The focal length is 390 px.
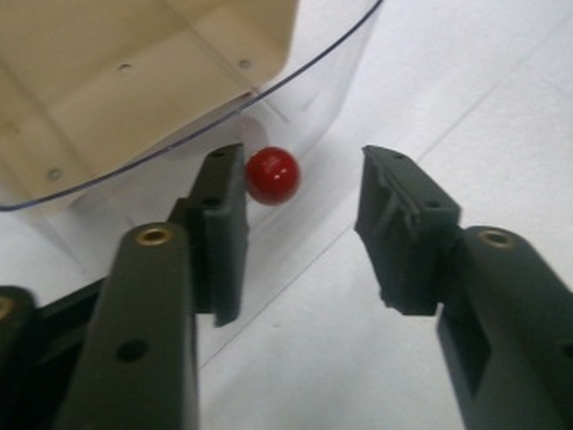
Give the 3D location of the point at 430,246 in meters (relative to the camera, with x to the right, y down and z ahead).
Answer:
(0.031, 0.007, 0.084)

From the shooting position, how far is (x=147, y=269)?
70mm

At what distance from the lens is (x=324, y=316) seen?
153 mm

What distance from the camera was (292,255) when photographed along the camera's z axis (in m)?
0.162

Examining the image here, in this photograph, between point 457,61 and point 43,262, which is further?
point 457,61

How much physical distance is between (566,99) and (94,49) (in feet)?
0.814

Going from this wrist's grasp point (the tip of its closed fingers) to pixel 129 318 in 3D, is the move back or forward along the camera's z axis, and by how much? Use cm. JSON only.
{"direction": "back", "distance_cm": 4.9}

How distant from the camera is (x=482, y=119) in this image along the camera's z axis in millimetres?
205

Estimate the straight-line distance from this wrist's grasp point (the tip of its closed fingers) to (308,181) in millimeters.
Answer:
71

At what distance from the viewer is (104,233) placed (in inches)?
6.14

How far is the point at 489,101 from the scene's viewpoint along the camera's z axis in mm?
212

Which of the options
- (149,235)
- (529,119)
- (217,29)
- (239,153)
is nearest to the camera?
(149,235)

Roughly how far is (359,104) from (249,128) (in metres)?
0.058

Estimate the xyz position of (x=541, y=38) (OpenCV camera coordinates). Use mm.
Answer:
(156, -108, 239)

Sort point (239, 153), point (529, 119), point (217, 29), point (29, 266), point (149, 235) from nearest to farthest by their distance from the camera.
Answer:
point (149, 235) → point (239, 153) → point (29, 266) → point (217, 29) → point (529, 119)

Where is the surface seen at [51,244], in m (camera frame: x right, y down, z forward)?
(-0.094, 0.012, 0.152)

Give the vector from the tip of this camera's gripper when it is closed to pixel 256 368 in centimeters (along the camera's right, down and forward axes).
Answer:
(-1.3, 6.1, 3.5)

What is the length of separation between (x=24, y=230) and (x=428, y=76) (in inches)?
8.25

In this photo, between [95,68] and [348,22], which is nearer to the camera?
[95,68]

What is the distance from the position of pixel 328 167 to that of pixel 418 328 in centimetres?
7.9

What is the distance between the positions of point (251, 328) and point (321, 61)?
0.142 metres

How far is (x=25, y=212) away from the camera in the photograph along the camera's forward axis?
156 millimetres

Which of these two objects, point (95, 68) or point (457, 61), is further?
point (457, 61)

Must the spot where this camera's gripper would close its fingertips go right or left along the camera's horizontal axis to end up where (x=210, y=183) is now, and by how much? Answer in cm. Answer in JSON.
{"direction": "left", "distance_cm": 2.0}

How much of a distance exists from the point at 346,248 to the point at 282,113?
74mm

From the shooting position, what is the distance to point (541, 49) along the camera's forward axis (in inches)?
9.25

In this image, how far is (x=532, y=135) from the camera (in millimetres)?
206
